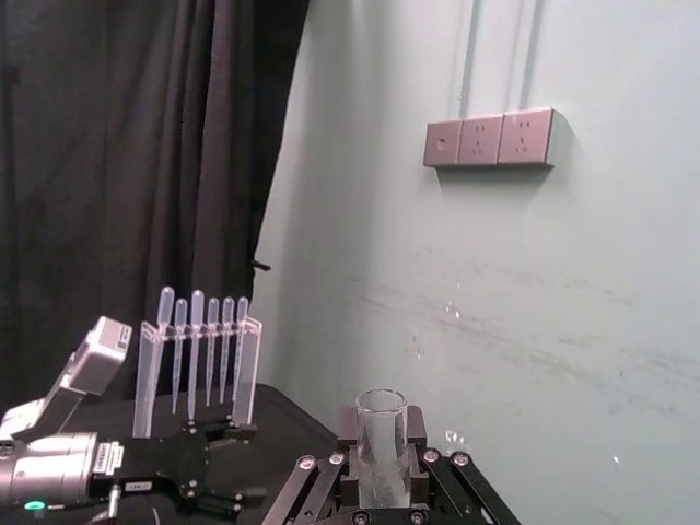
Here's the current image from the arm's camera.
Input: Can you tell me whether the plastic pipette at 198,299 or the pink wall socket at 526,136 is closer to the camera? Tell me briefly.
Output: The plastic pipette is closest.
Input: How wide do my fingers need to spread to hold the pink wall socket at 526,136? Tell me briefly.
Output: Best guess: 8.4 cm.
